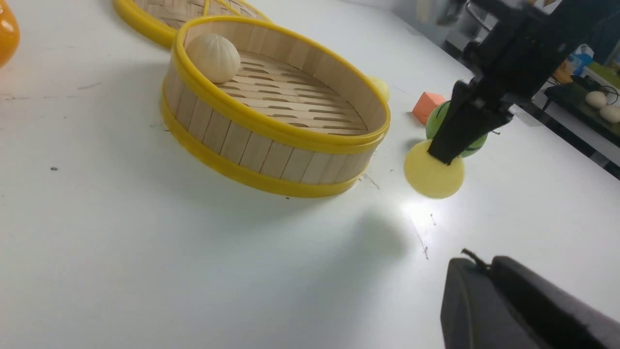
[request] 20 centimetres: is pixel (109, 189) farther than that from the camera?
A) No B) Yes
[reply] B) Yes
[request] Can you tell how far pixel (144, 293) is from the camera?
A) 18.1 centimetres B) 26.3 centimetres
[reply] B) 26.3 centimetres
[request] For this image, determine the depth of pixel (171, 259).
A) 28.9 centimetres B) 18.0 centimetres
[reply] A) 28.9 centimetres
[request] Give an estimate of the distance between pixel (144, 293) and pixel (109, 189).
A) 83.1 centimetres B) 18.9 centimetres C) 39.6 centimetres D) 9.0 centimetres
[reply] D) 9.0 centimetres
